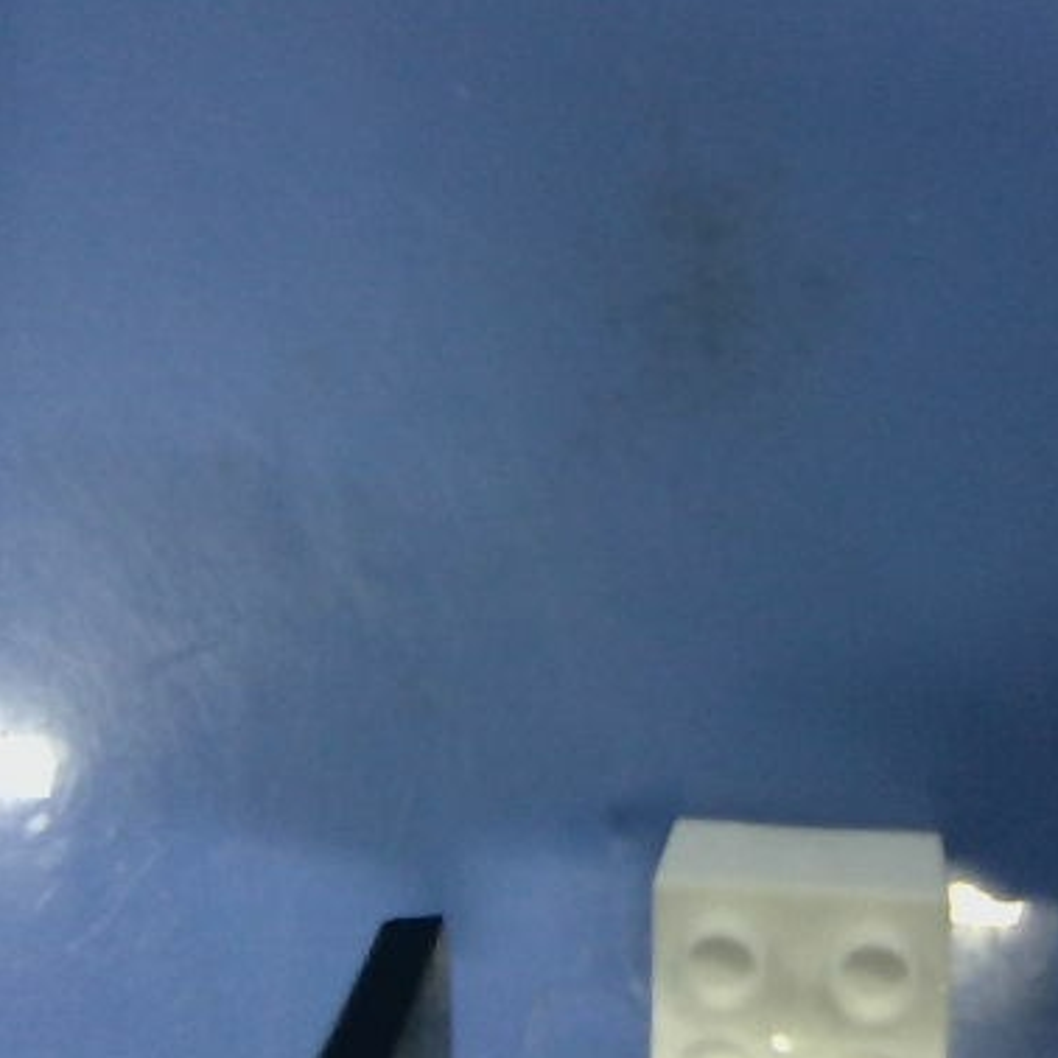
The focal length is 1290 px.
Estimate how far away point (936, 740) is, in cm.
17.1
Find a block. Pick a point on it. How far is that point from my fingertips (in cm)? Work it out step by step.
Where the fingertips would meet: pixel (773, 953), depth ≈ 16.0 cm
Block: pixel (799, 939), depth ≈ 15.2 cm
Ahead = object depth − fingertip depth = 15.2 − 16.0 = -0.8 cm
Right of the fingertips ≈ 0.2 cm
Down from the fingertips ≈ -0.5 cm
Distance = √(ahead² + right² + down²) = √((-0.8)² + 0.2² + (-0.5)²) = 1.0 cm
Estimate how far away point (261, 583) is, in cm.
18.0
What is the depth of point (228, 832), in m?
0.18
